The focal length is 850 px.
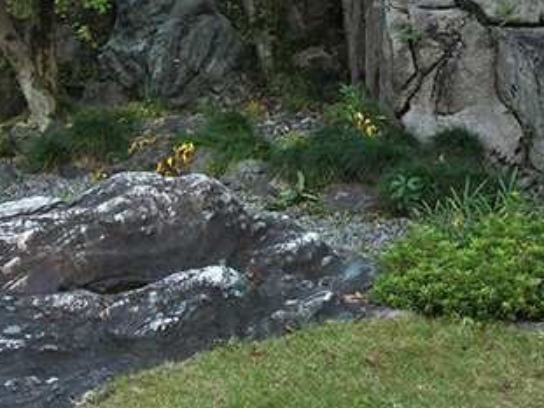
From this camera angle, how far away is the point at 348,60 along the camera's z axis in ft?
35.7

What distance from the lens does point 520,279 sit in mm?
4498

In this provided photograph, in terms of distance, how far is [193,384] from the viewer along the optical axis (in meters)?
4.09

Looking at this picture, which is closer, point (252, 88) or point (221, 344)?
point (221, 344)

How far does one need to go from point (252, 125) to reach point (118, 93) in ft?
8.05

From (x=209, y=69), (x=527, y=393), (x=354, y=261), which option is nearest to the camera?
(x=527, y=393)

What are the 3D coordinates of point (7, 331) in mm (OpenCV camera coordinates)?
(-1316, 628, 4437)

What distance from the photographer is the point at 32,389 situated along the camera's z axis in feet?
13.4

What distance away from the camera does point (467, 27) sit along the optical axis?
8.04m

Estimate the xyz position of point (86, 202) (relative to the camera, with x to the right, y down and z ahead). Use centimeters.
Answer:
(-112, -2, 526)

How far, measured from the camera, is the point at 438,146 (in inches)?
304

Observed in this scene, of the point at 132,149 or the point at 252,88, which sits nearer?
the point at 132,149

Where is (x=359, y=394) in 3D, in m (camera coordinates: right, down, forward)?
(0.40, 0.84, 3.87)

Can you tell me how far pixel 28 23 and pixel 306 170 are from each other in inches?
214

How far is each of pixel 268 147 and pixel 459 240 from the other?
12.3ft

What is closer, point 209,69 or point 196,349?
point 196,349

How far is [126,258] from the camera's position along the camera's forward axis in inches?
194

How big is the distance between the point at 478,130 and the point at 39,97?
209 inches

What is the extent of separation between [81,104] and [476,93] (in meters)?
5.29

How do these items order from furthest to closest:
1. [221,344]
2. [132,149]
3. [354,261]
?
[132,149] > [354,261] > [221,344]

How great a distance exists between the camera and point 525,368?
3967mm

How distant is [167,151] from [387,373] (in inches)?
214

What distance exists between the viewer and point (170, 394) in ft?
13.2
